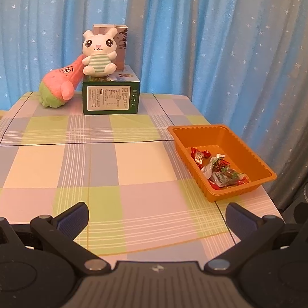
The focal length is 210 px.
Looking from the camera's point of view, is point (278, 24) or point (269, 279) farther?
point (278, 24)

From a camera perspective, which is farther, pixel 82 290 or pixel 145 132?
pixel 145 132

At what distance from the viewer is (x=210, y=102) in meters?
1.115

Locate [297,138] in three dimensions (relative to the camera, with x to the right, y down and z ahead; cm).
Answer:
(84.9, -9.1, 104.7)

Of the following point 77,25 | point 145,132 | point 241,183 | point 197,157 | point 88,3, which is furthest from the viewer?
point 77,25

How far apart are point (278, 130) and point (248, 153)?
30.20 inches

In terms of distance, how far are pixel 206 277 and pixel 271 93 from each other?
1220 mm

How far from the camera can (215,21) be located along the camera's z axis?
826 mm

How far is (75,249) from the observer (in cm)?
6.8

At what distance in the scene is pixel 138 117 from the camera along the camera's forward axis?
76.4 centimetres

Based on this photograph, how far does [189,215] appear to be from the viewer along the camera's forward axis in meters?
0.442

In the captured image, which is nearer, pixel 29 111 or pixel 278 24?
pixel 29 111

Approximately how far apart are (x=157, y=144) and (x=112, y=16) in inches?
27.58

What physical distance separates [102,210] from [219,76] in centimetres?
90.8

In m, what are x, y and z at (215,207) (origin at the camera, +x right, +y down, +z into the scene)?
(0.144, 0.125, 0.469)

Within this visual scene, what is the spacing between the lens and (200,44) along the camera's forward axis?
0.908m

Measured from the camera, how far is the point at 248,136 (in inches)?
48.09

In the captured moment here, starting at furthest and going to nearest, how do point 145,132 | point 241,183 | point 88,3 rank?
point 88,3 > point 145,132 > point 241,183

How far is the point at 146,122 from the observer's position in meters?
0.741

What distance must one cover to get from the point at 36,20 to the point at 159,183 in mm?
1015

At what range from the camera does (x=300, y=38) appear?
31.41 inches

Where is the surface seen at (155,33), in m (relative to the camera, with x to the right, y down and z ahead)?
(0.004, -0.576, 0.893)

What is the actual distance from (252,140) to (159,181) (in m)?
0.954
